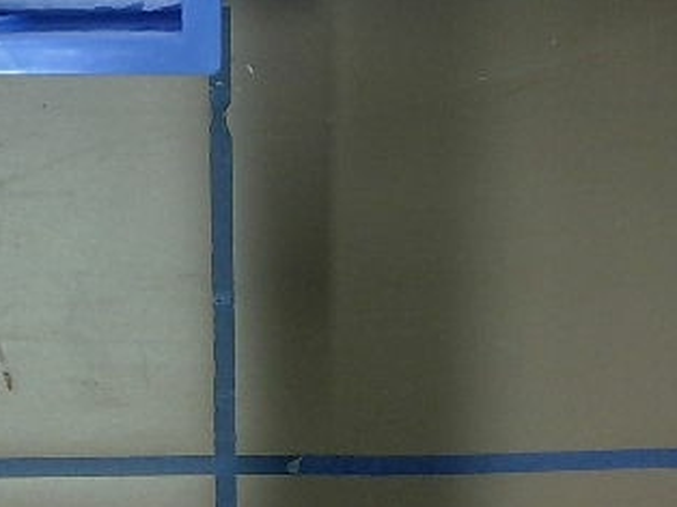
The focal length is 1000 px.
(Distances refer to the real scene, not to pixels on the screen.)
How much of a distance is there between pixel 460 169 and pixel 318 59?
0.080 meters

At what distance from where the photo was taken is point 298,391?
470mm

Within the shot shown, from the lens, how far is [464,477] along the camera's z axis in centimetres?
49.0

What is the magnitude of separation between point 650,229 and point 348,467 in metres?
0.175

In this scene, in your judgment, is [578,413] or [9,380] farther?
[578,413]

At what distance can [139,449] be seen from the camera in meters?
0.470

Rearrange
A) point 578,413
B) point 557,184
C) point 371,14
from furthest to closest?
point 578,413, point 557,184, point 371,14

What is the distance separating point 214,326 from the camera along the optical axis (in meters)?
0.458

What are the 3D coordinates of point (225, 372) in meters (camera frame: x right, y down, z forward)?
(-0.053, 0.055, 0.464)

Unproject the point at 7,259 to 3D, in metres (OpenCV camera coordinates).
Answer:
(-0.150, 0.003, 0.439)

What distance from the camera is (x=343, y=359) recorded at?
1.537 feet

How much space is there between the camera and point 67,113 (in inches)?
16.73

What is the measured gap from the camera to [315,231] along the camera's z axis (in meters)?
0.451

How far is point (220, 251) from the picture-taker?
449mm

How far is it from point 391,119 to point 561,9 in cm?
8.5

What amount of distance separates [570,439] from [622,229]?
4.02 inches

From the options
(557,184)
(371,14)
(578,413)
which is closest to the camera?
(371,14)

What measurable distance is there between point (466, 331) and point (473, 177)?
7.1cm

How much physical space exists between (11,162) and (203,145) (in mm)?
86

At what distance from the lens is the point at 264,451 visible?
1.563 feet

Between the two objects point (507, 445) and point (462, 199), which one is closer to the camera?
point (462, 199)

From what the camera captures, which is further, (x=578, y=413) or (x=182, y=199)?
(x=578, y=413)

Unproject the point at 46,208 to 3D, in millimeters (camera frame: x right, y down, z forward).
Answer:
(-130, -20, 435)
